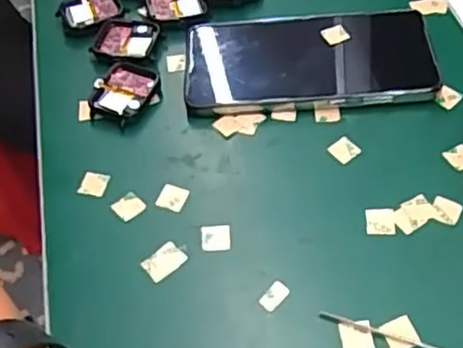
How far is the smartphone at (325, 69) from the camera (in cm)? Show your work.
Edges: (184, 74), (434, 57)
True size parallel to the image plane ≈ 16.7 cm
Size in the image = sqrt((434 - 184)^2 + (74 - 57)^2) = 251 px
Focal length ≈ 660 px
Distance = focal length * true size / size in the image = 660 * 16.7 / 251 = 43.9 cm
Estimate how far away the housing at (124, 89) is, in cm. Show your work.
Edges: (89, 99), (159, 99)
True size parallel to the image plane ≈ 4.6 cm
Size in the image = 159 - 89 = 70 px
Distance = focal length * true size / size in the image = 660 * 4.6 / 70 = 43.4 cm
